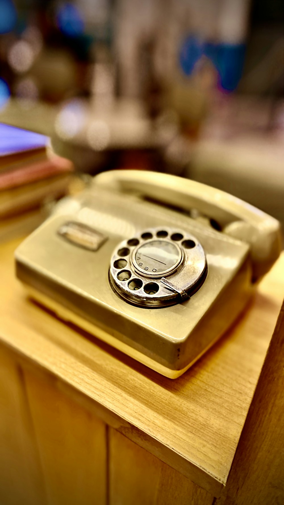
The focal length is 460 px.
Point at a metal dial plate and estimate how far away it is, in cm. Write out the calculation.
Position in the image: (158, 267)
Endpoints: (109, 278), (205, 257)
Apparent span = sqrt((205 - 109)**2 + (278 - 257)**2) = 98 px
True span ~ 7.7 cm
Depth = focal length * true span / apparent span = 460 * 7.7 / 98 = 36.1 cm
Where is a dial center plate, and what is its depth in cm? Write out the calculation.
Position in the image: (156, 257)
Endpoints: (132, 260), (181, 254)
Apparent span = sqrt((181 - 132)**2 + (260 - 254)**2) = 49 px
True span ~ 4.0 cm
Depth = focal length * true span / apparent span = 460 * 4.0 / 49 = 37.6 cm
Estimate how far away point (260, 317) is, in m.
0.420
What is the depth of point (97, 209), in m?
0.432
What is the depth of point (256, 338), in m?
0.397
